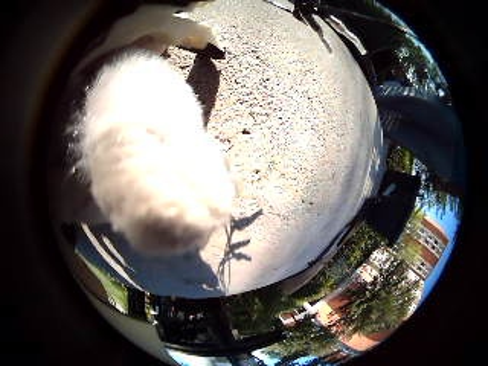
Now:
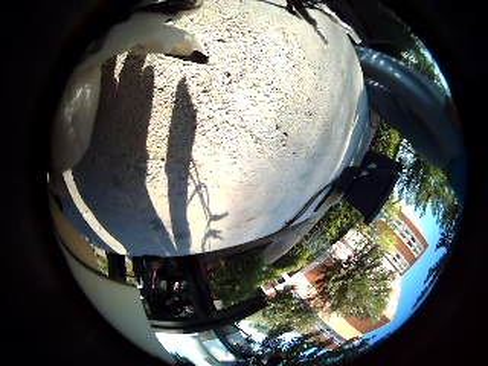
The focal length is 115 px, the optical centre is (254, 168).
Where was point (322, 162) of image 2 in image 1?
[344, 208]
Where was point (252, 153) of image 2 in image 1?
[280, 227]
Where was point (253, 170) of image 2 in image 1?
[281, 238]
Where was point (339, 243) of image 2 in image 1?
[364, 265]
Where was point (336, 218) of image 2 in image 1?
[360, 242]
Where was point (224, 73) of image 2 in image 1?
[255, 171]
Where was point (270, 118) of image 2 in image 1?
[297, 196]
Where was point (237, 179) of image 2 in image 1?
[266, 247]
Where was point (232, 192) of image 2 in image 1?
[261, 256]
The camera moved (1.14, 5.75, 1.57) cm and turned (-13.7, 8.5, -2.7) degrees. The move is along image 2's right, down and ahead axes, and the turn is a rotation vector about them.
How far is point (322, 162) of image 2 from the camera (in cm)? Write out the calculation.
Match in image 1: (344, 208)
Lens distortion: too large to triangulate
Estimated depth ≈ 24.3 cm
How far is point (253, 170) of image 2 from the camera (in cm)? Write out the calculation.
Match in image 1: (281, 238)
Lens distortion: too large to triangulate
Estimated depth ≈ 14.7 cm
